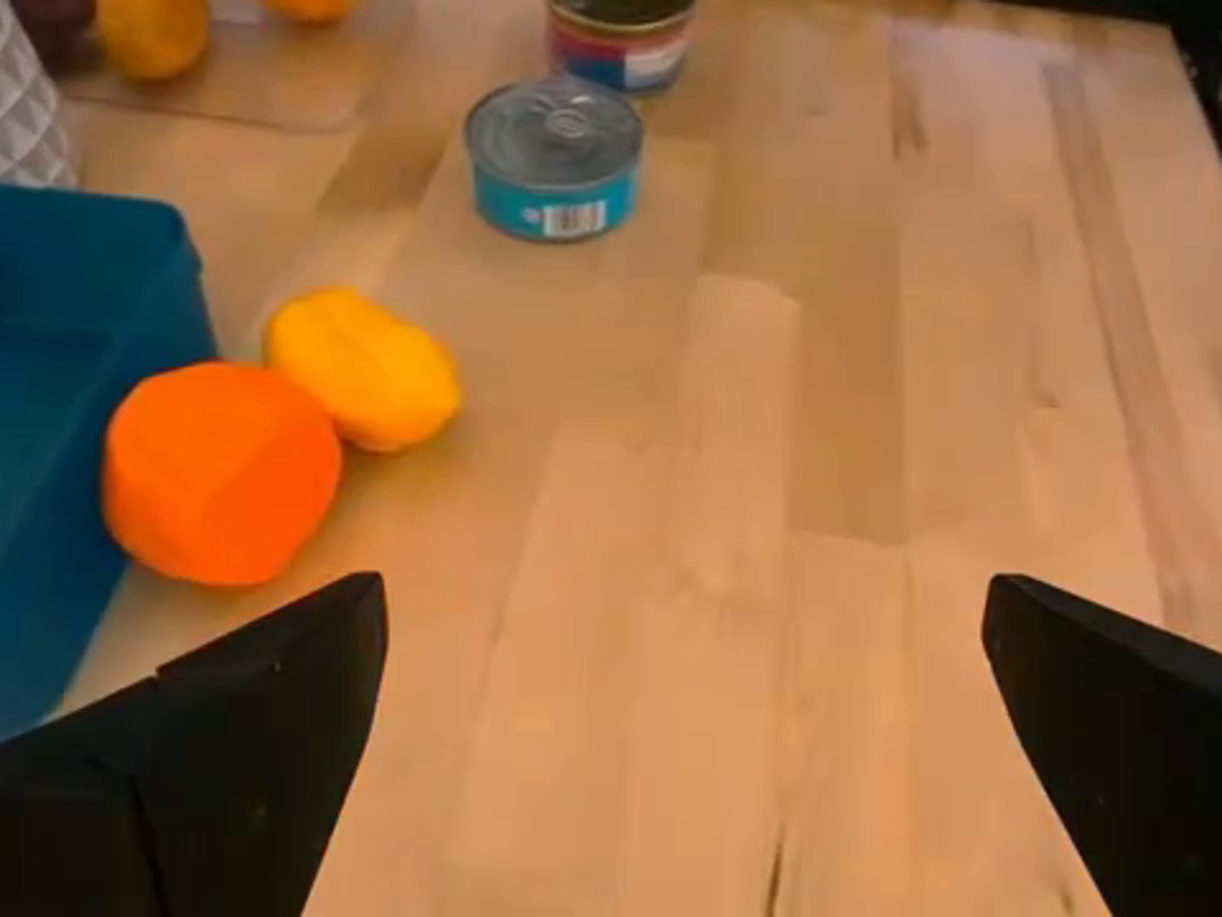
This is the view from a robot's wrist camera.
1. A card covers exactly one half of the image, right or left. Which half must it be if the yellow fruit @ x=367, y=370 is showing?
Right
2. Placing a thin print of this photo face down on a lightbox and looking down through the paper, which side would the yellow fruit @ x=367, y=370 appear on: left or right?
Right
